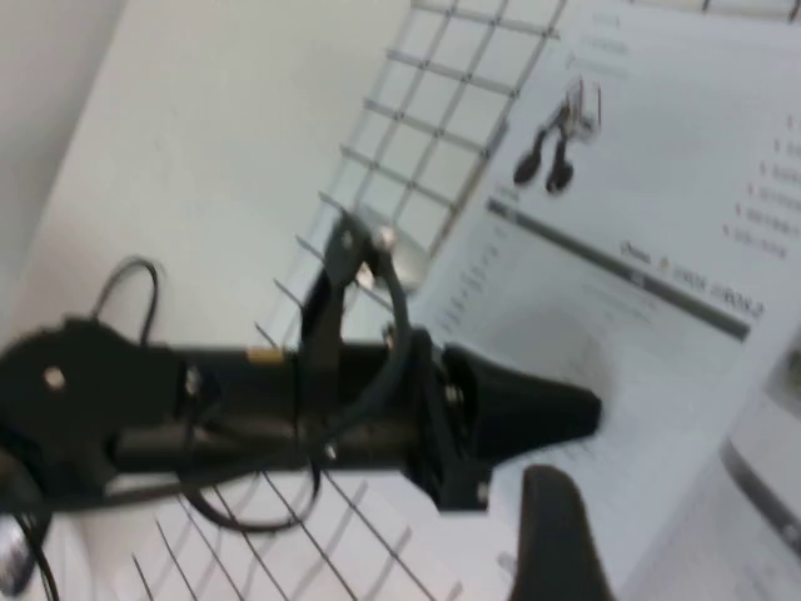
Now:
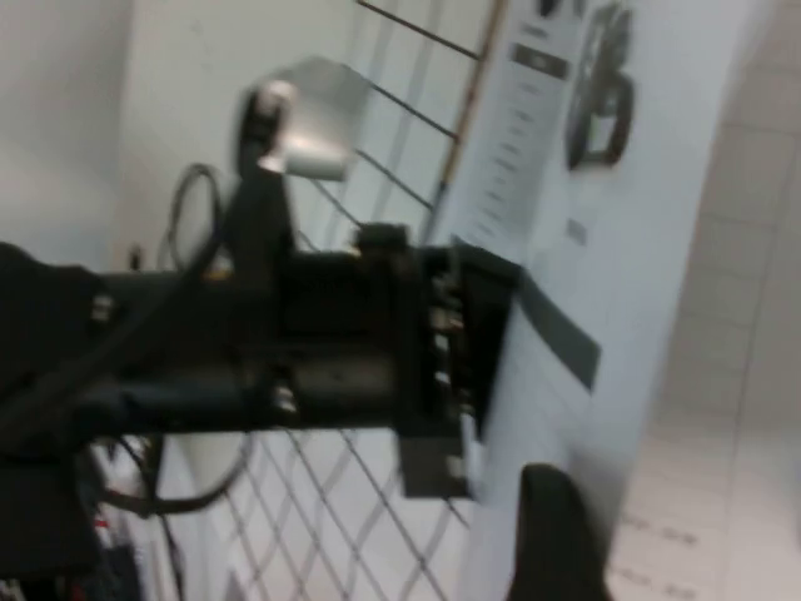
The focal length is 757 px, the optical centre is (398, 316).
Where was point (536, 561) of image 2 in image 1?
on the gripper
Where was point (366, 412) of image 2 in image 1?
[392, 460]
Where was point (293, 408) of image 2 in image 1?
[334, 455]
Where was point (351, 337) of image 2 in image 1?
[389, 400]
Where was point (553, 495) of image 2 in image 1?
on the gripper
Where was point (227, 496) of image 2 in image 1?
[136, 563]
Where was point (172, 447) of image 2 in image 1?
[65, 515]
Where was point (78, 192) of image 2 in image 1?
out of view
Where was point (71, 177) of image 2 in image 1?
out of view
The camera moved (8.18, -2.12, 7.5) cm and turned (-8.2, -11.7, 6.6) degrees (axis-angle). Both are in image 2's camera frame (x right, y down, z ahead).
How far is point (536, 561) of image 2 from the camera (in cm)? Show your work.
In image 1: it moves with the camera, so can't triangulate
Depth ≈ 8.8 cm
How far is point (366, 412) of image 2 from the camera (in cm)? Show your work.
In image 1: (392, 460)
Lens distortion: small
Without the rotation = (392, 460) rotated by (8.2, 11.7, -6.6) degrees = (558, 342)
Parallax in x = 558 − 366 = 192 px
Pixels from centre = 558 − 398 = 160 px
Depth = (focal length × move right − pixels from centre × move ahead) / parallax = (757 × 8.18 − 160 × 7.5) / 192 = (6192.26 − 1200) / 192 = 4992.26 / 192 = 26.0 cm
